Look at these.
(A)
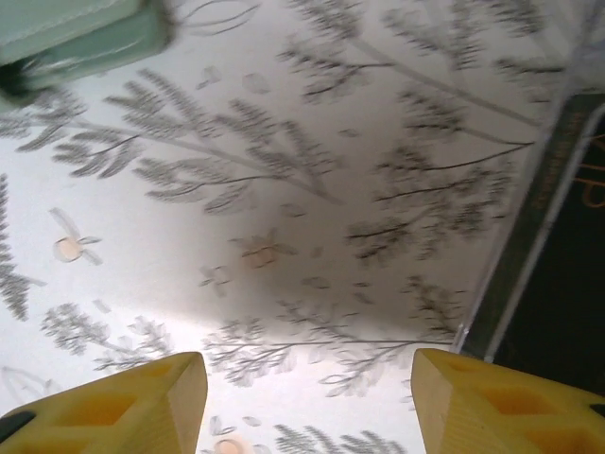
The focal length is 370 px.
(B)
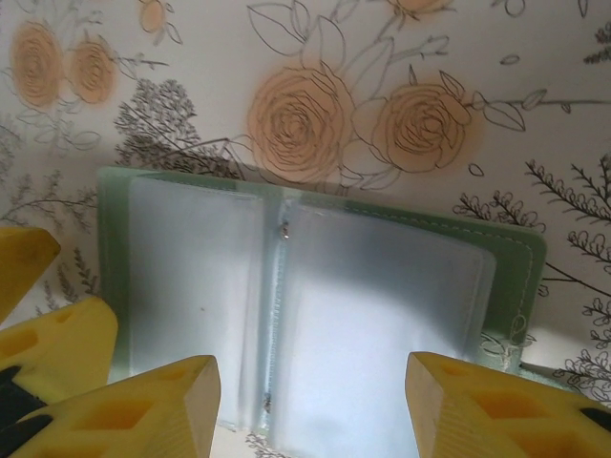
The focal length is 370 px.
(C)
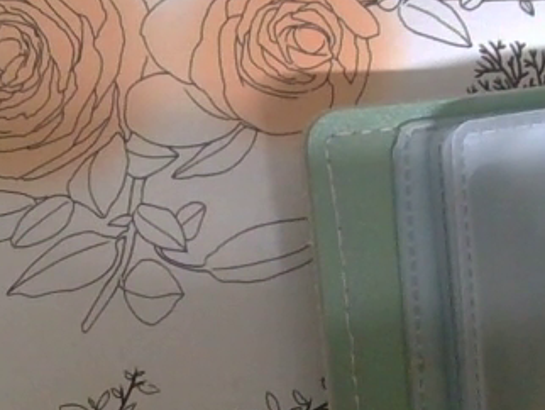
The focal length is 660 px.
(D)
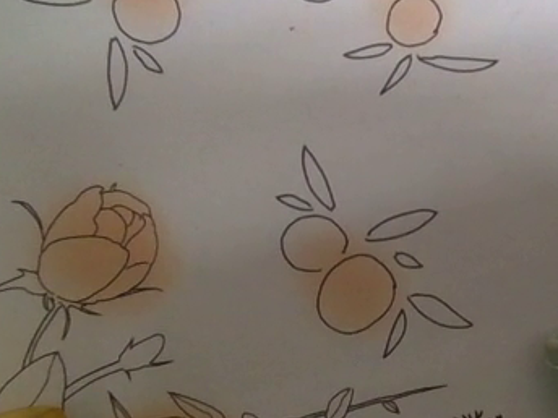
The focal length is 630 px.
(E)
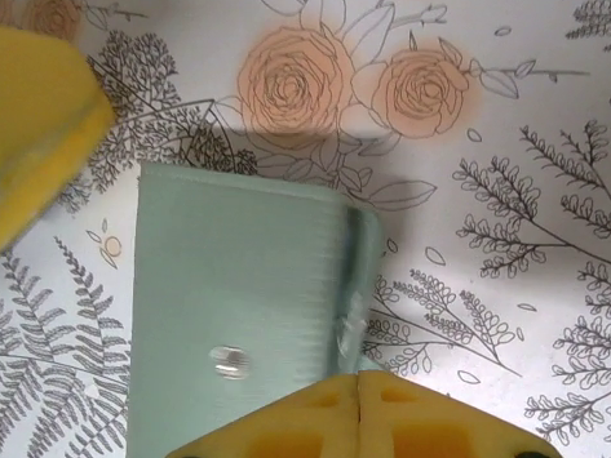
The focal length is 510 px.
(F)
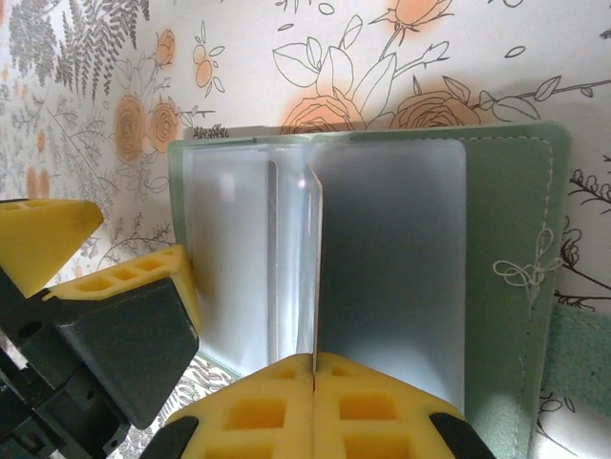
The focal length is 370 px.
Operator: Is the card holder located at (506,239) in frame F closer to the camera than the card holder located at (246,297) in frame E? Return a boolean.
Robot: True
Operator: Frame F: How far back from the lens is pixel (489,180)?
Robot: Approximately 3.7 inches
